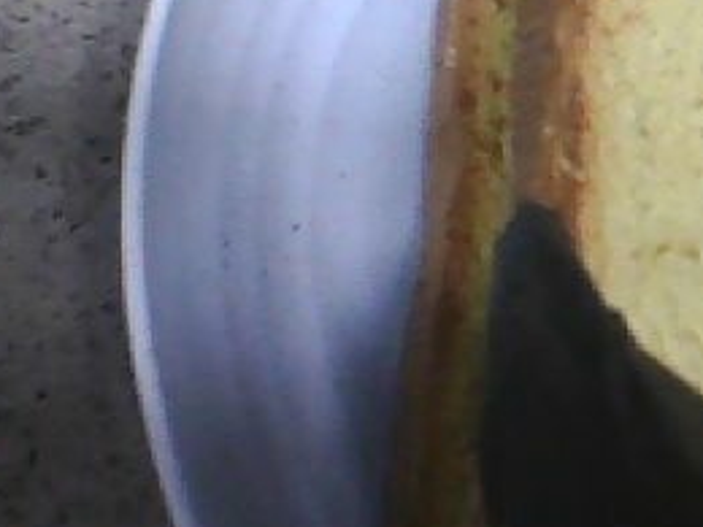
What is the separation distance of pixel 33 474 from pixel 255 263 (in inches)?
1.76

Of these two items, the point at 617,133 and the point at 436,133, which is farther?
the point at 436,133

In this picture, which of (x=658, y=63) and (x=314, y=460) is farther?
(x=314, y=460)

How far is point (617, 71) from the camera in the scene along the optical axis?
0.165 m

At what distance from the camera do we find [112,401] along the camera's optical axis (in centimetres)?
20.1

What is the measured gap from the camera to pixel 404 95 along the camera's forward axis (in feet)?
0.697

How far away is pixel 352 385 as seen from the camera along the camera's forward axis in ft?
0.654

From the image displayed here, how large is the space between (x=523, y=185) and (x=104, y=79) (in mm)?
74

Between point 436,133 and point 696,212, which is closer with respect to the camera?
point 696,212

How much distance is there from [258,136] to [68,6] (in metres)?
0.039

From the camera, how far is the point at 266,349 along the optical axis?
7.63 inches

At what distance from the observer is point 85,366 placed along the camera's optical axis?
0.200 m

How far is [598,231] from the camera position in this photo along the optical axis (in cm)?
16.4

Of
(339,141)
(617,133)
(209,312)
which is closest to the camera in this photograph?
(617,133)

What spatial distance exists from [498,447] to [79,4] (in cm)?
12.1

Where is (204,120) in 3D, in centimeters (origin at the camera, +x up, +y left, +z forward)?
(2.0, 2.1, 19.0)

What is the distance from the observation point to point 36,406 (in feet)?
0.648

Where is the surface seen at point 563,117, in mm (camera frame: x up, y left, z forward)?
(18, -26, 164)

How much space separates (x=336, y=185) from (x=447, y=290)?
27 millimetres

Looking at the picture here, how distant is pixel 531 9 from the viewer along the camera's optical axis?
0.562ft

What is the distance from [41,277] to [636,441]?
0.125 meters

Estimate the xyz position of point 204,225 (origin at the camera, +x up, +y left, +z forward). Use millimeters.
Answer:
(5, 21, 188)

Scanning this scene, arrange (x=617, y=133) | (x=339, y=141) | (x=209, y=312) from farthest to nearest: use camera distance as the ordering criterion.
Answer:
1. (x=339, y=141)
2. (x=209, y=312)
3. (x=617, y=133)
